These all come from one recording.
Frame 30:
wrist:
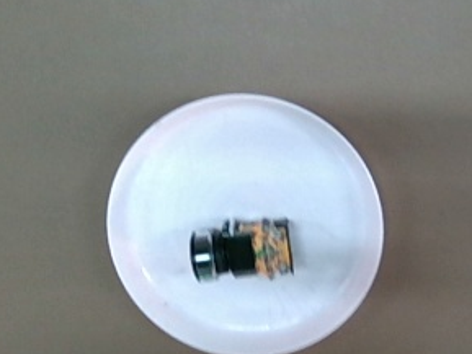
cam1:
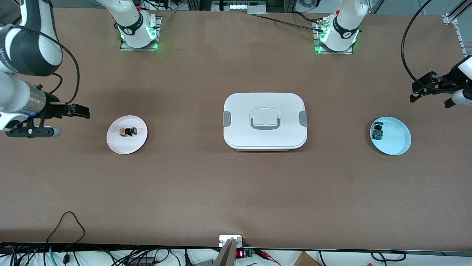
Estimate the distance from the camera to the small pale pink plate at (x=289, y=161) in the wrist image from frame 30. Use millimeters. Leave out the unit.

428

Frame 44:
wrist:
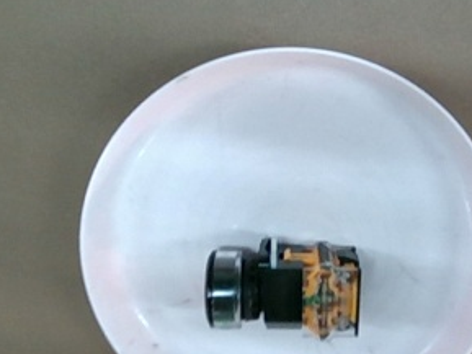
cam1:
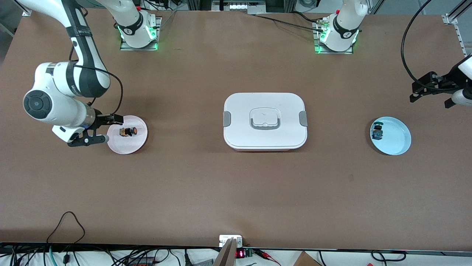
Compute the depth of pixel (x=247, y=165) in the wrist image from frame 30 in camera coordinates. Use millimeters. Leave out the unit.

433

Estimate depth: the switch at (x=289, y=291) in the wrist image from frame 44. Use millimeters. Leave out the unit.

264

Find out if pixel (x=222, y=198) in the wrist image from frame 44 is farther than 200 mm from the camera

Yes.

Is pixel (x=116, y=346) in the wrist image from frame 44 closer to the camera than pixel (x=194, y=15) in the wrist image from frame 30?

Yes.

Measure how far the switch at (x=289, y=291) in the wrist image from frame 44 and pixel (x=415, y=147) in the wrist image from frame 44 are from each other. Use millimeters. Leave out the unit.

82

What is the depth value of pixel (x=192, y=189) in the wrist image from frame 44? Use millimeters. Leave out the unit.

288

